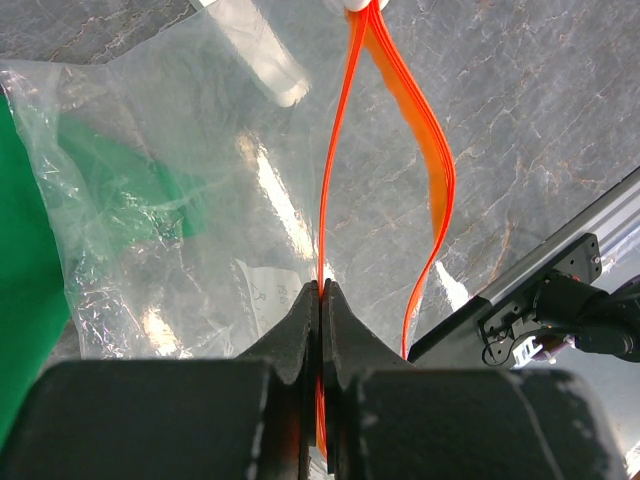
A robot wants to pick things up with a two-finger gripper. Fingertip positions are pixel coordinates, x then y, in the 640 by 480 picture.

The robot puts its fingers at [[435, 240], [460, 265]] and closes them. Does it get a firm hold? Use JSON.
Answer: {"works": false, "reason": "misses"}

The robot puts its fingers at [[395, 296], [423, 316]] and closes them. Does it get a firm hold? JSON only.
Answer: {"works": true}

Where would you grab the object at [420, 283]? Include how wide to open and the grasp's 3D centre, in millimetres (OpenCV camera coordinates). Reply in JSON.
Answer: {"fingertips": [[393, 292], [432, 297]], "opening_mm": 51, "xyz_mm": [90, 55, 402]}

